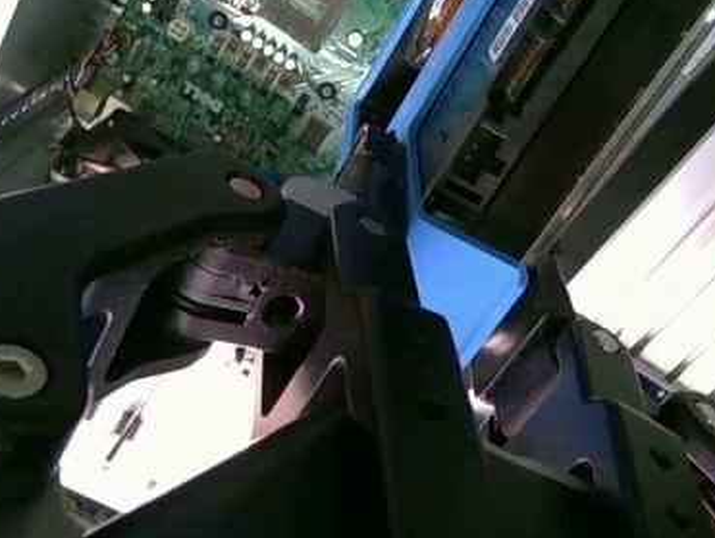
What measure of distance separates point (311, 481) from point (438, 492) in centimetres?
1.3

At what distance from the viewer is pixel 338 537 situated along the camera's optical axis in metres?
0.07

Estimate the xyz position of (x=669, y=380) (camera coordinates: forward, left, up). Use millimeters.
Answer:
(570, -239, -86)

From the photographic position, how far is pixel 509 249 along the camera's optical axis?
0.464ft

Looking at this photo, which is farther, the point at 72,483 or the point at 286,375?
the point at 72,483

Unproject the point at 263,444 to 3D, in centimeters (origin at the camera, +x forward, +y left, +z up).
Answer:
(8.0, 1.0, -1.8)

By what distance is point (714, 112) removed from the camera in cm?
29.7

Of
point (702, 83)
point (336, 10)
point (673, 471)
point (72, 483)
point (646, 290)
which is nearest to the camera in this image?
point (673, 471)

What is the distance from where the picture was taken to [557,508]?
0.281 feet

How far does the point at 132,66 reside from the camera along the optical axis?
464 mm

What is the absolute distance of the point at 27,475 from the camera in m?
0.07

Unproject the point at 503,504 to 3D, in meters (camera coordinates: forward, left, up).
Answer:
(0.083, -0.016, -0.026)

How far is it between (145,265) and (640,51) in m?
0.09

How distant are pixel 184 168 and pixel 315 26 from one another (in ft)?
1.19

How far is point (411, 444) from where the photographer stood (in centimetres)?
7.7

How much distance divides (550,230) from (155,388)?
51.8 cm

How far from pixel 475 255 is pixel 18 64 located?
0.30m

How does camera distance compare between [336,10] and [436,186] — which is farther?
[336,10]

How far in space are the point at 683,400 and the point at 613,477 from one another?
36 mm

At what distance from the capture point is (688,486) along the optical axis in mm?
91

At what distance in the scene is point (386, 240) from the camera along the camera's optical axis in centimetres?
11.5

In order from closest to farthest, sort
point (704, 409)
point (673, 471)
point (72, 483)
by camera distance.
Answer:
point (673, 471)
point (704, 409)
point (72, 483)
